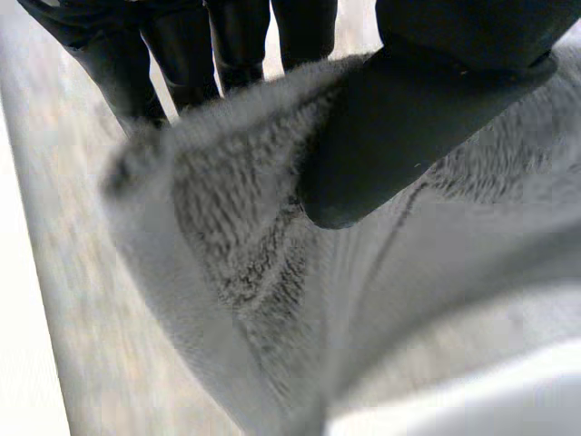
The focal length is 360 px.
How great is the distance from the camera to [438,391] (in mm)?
622

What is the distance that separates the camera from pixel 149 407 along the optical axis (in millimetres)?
574

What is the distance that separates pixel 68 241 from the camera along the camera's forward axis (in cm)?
58.6

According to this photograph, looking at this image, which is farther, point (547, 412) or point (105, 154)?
point (105, 154)

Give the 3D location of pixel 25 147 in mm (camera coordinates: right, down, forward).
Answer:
(-446, -123, 592)

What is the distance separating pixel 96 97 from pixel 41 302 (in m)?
0.351

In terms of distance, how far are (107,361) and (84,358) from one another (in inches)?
1.42

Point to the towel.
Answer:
(246, 246)

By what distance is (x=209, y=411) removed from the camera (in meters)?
0.584

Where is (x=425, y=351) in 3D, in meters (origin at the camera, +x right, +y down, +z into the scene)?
(0.239, 0.234, 0.632)

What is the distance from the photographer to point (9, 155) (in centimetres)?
58.4

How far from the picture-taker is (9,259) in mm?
544

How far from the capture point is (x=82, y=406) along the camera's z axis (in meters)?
0.564

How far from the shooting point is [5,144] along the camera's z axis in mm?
585

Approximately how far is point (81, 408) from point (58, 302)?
0.172m

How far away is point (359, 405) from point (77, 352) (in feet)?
1.567
